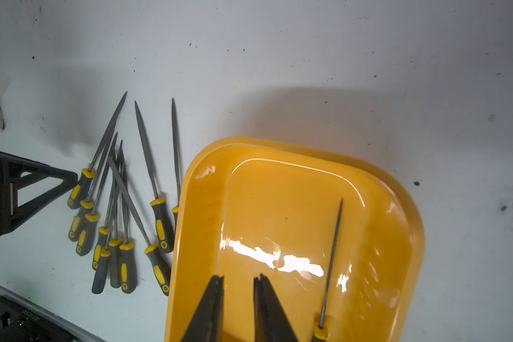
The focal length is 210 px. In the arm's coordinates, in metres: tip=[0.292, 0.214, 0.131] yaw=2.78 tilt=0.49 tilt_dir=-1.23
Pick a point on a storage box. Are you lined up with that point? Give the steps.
Storage box: at (274, 208)
Spot straight below the gripper: (275, 210)
Gap right in the picture ≈ -0.002 m
Gap up in the picture ≈ 0.002 m
Picture right, in the arm's axes = (cos(yaw), sin(yaw)) = (cos(2.78), sin(2.78)) = (-0.935, 0.354)
Picture up, in the arm's axes = (-sin(yaw), cos(yaw)) = (-0.354, -0.935)
Move = gap right × picture right + gap up × picture up = -0.002 × (-0.935, 0.354) + 0.002 × (-0.354, -0.935) = (0.001, -0.003) m
Target = tip + move = (0.292, 0.214) + (0.001, -0.003) = (0.293, 0.211) m
Length of the move = √(0.001² + (-0.003)²) = 0.003 m
Lined up (within 0.02 m)? 0.003 < 0.02, so yes
